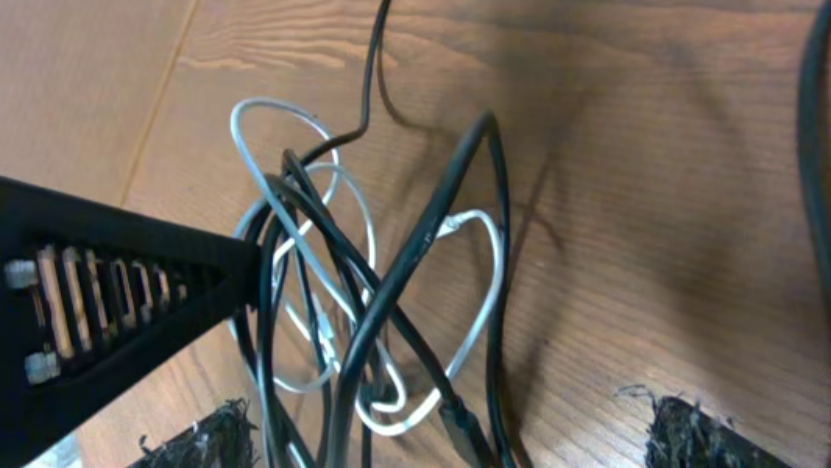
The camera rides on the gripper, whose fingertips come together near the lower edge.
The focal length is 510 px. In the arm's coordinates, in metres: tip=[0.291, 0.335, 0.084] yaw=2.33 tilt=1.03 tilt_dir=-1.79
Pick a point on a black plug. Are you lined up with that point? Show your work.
Black plug: at (463, 426)
Going straight down, the gripper lands at: (637, 454)
Gap right in the image ≈ -0.051 m
Gap up in the image ≈ 0.009 m
Image right, in the arm's axes = (cos(yaw), sin(yaw)) = (cos(2.33), sin(2.33)) = (-0.688, 0.725)
Image up, in the arm's axes = (-sin(yaw), cos(yaw)) = (-0.725, -0.688)
Move = gap right · image right + gap up · image up = -0.051 · (-0.688, 0.725) + 0.009 · (-0.725, -0.688) = (0.029, -0.043) m
New position = tip + move = (0.291, 0.335) + (0.029, -0.043) = (0.320, 0.292) m
Length of the move = √(0.029² + (-0.043)²) = 0.052 m
Lined up (within 0.02 m)? 0.052 ≥ 0.02, so no
